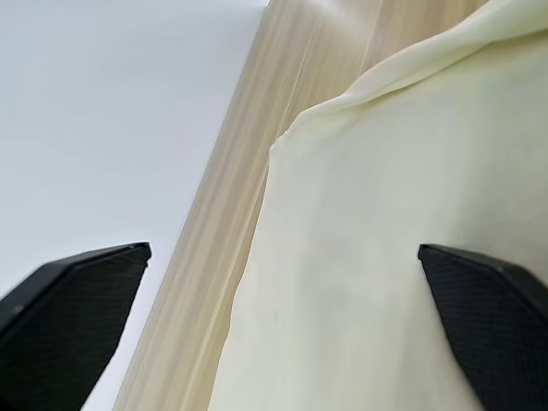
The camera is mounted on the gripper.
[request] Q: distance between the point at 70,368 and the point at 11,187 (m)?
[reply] About 0.491 metres.
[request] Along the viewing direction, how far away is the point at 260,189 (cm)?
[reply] About 29.4 centimetres.
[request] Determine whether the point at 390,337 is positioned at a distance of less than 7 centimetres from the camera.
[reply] No.
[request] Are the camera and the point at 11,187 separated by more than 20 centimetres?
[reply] Yes.
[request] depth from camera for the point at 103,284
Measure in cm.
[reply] About 7.2 centimetres.
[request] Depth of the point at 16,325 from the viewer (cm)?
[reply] About 4.9 centimetres.
